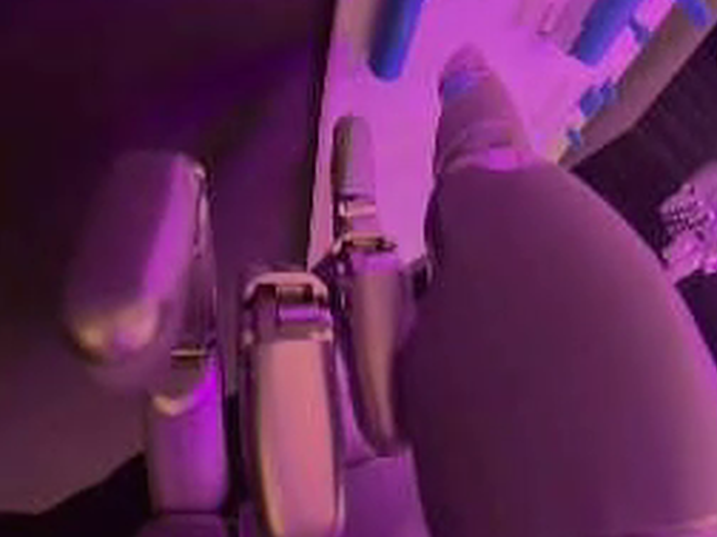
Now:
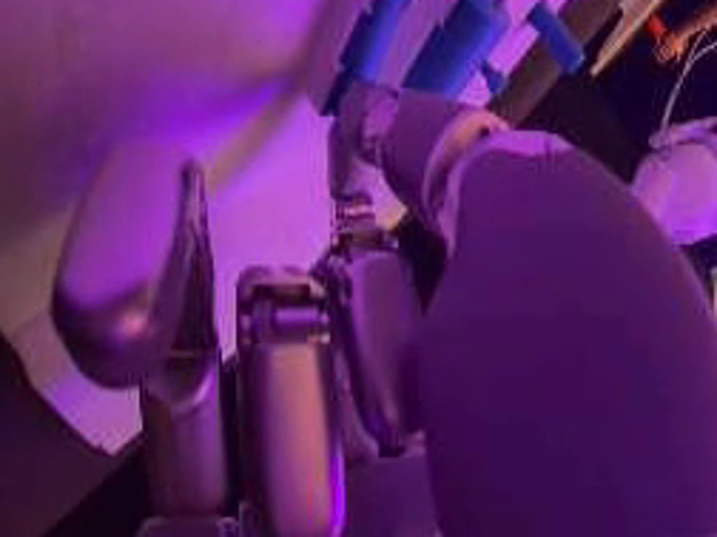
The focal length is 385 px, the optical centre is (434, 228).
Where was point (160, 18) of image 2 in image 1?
out of view
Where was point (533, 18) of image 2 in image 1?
out of view
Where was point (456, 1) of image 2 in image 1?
out of view
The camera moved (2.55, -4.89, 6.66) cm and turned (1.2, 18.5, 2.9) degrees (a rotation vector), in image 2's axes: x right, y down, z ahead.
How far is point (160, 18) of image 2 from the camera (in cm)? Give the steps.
Match in image 1: out of view, so can't triangulate
Depth by eye ≈ 6.7 cm
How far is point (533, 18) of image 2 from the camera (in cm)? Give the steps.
Match in image 1: out of view, so can't triangulate
Depth by eye ≈ 23.3 cm
